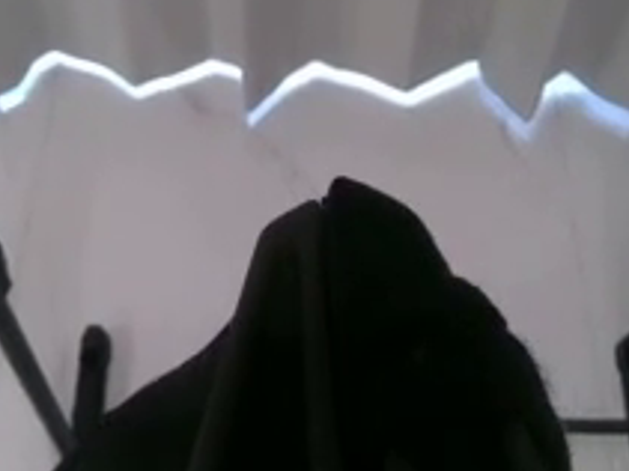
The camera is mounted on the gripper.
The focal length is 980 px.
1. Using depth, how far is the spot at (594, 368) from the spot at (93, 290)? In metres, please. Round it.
I'd say 0.7 m.
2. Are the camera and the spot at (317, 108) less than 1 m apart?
no
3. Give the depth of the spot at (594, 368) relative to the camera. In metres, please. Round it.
The spot at (594, 368) sits about 1.3 m away.
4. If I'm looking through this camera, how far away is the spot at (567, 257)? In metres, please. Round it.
Maybe 1.4 m.
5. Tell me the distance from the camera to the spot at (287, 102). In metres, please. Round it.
1.5 m, roughly.
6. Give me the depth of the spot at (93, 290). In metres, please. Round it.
Depth: 1.3 m.
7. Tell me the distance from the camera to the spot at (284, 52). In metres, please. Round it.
It's roughly 1.5 m from the lens.
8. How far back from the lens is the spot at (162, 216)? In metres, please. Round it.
About 1.4 m.
